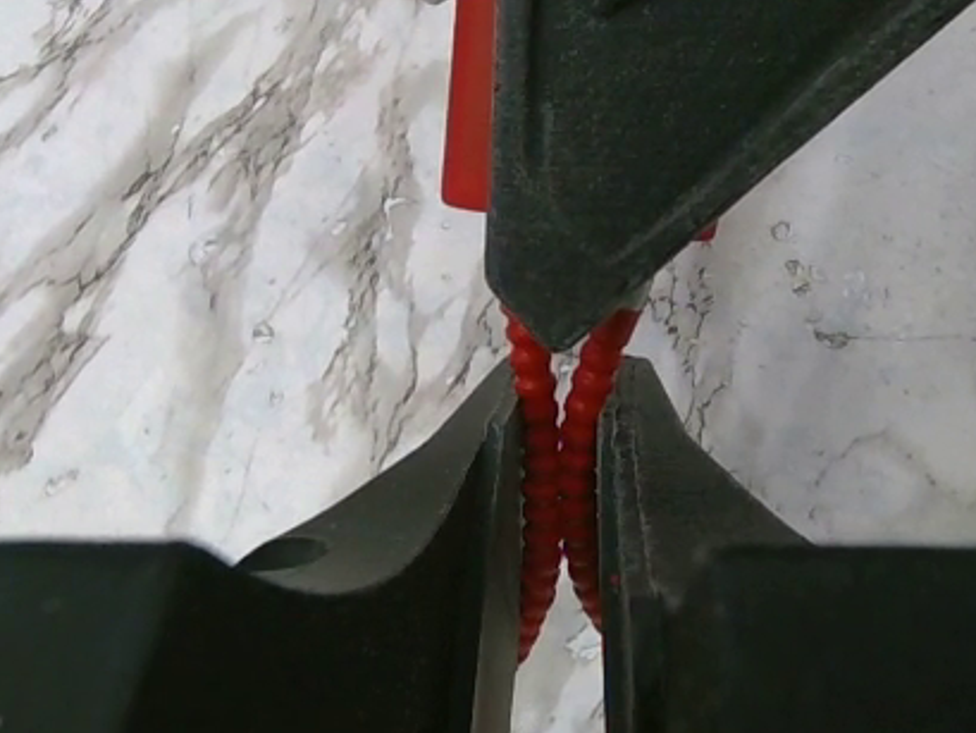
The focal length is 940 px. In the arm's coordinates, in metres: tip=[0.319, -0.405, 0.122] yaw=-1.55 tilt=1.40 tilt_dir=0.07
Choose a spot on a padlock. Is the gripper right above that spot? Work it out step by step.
Padlock: pixel (466, 84)
Spot straight below the gripper: (697, 531)
Gap right in the image ~ 0.005 m, after correcting for the viewing angle (in raw pixels, the point is left of the landing spot)
Gap up in the image ~ 0.015 m
Image right, in the arm's axes = (cos(yaw), sin(yaw)) = (cos(-1.55), sin(-1.55)) = (0.021, -1.000)
Image up, in the arm's axes = (-sin(yaw), cos(yaw)) = (1.000, 0.021)
Move = gap right * image right + gap up * image up = 0.005 * (0.021, -1.000) + 0.015 * (1.000, 0.021) = (0.015, -0.005) m
Goal = tip + move = (0.319, -0.405) + (0.015, -0.005) = (0.334, -0.410) m
Distance to move = sqrt(0.015**2 + (-0.005)**2) = 0.016 m
Lined up (within 0.02 m)? 0.016 < 0.02, so yes
